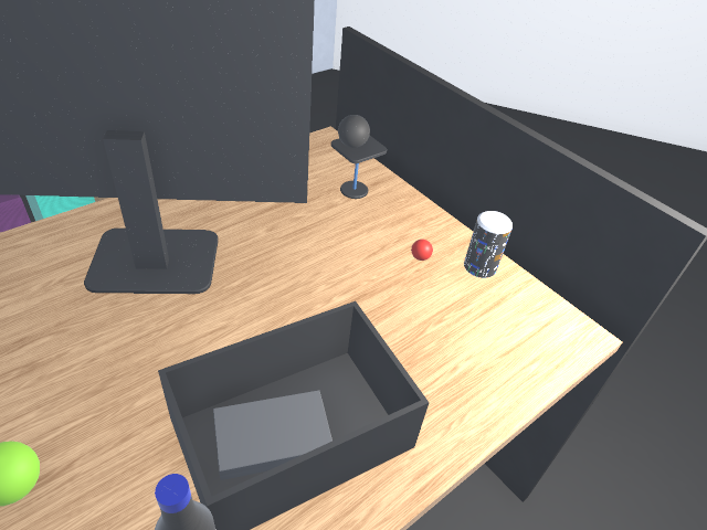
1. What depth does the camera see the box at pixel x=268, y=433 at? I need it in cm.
77.9
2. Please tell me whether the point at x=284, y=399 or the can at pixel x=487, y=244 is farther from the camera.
can at pixel x=487, y=244
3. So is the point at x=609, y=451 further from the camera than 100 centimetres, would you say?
yes
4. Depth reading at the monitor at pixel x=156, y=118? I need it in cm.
84.2
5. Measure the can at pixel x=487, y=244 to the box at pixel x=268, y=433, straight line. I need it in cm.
52.2
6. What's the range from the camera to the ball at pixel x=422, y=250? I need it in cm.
108.3
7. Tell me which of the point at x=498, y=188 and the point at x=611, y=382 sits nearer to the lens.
point at x=498, y=188
